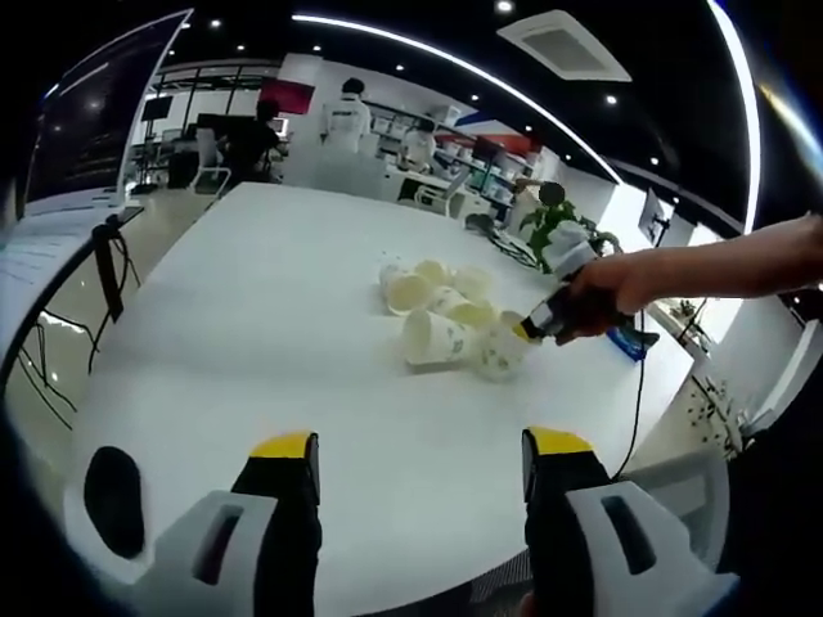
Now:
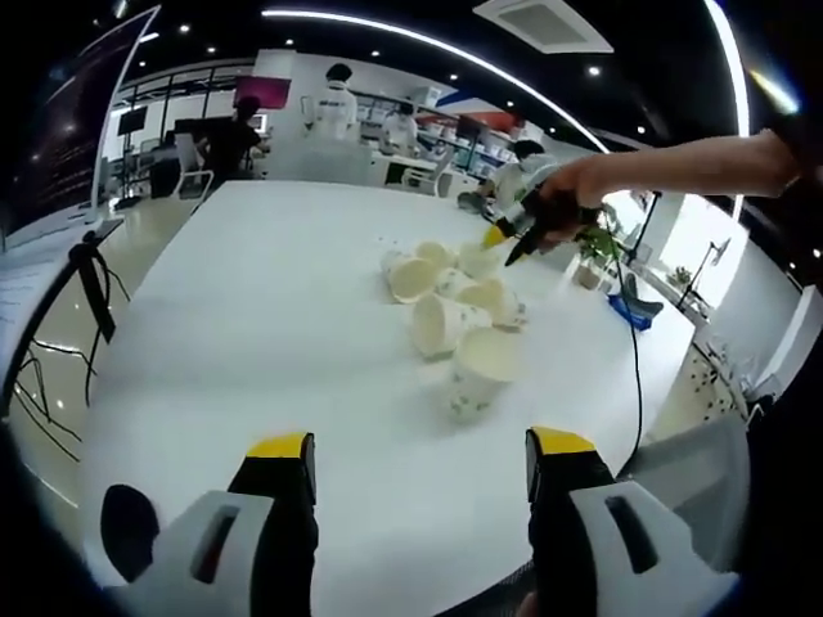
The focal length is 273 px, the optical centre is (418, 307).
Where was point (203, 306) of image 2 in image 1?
[209, 298]
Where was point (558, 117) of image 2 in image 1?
[575, 145]
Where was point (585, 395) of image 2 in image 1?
[568, 418]
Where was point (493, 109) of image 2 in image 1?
[511, 133]
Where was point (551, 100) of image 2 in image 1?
[568, 128]
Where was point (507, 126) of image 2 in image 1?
[524, 150]
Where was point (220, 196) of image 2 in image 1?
[235, 195]
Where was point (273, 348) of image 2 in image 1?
[270, 344]
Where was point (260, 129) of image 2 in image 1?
[280, 132]
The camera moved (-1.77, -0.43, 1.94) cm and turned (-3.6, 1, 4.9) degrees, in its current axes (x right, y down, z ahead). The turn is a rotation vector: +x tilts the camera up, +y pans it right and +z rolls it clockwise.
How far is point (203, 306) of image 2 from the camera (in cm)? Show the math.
Same point in image 1: (209, 298)
Lens distortion: too large to triangulate
Depth by eye ≈ 28.9 cm
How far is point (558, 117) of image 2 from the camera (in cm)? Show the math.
Same point in image 1: (575, 145)
Lens distortion: too large to triangulate
Depth by eye ≈ 429.2 cm
